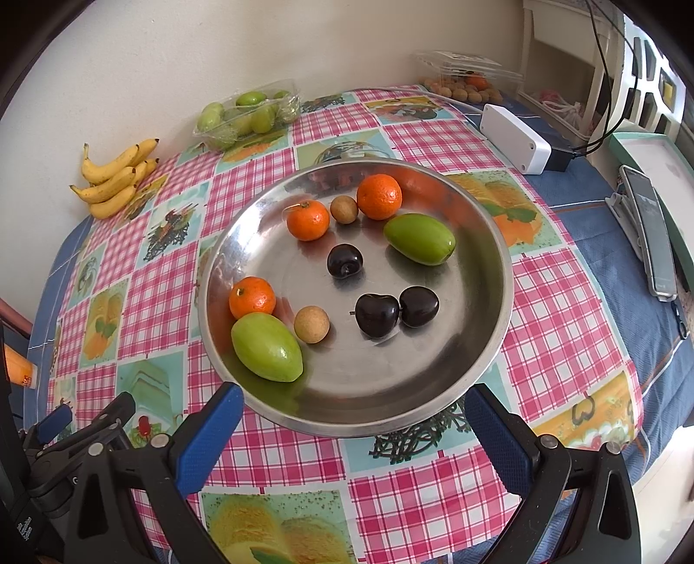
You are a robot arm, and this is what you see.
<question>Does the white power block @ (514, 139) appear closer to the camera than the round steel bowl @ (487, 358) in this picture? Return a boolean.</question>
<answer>false</answer>
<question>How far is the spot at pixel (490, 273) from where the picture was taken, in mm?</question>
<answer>~170 millimeters</answer>
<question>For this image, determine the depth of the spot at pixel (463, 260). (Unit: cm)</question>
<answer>~19.5 centimeters</answer>
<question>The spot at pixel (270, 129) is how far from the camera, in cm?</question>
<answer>~34.9 centimeters</answer>
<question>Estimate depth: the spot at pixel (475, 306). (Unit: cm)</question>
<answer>~17.5 centimeters</answer>
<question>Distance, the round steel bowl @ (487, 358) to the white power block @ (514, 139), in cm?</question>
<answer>~27.4 centimeters</answer>
